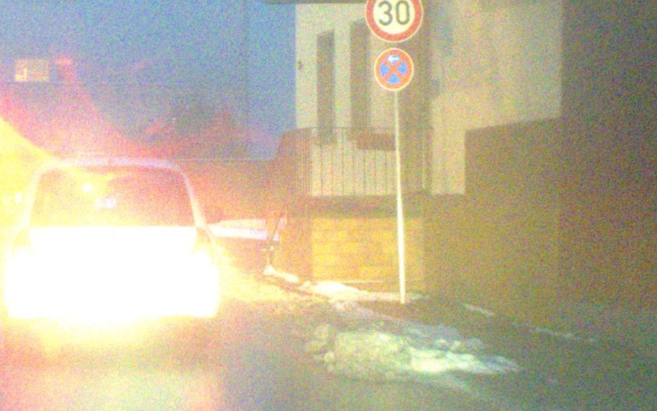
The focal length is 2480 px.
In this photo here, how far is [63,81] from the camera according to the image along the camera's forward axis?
56.4 m

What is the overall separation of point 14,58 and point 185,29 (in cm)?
481

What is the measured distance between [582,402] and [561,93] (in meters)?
7.89

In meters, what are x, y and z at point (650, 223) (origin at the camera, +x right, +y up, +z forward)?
(2.54, -0.14, 19.80)

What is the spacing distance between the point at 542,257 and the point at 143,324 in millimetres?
6696

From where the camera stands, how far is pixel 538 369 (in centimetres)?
1735

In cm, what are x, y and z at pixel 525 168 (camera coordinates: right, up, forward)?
(186, 35, 2361)

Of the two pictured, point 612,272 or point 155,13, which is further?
point 155,13

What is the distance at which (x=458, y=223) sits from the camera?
81.6 feet

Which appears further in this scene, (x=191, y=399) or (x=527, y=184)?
(x=527, y=184)

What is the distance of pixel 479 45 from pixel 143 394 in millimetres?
8572

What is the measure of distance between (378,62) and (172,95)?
109 ft

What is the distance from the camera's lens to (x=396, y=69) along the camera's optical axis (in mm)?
24738

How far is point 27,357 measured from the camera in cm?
1718

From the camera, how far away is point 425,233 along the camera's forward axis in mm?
25294

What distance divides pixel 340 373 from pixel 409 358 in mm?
486

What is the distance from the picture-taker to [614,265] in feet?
67.5

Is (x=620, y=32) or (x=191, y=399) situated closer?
(x=191, y=399)

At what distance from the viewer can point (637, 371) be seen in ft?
58.1

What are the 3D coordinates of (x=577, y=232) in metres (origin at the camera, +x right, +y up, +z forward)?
(2.19, -0.24, 21.96)

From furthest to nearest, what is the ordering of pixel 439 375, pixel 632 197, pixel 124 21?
pixel 124 21, pixel 632 197, pixel 439 375

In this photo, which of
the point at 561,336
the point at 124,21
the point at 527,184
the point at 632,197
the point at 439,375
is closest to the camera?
the point at 439,375

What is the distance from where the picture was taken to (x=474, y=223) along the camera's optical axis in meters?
24.7
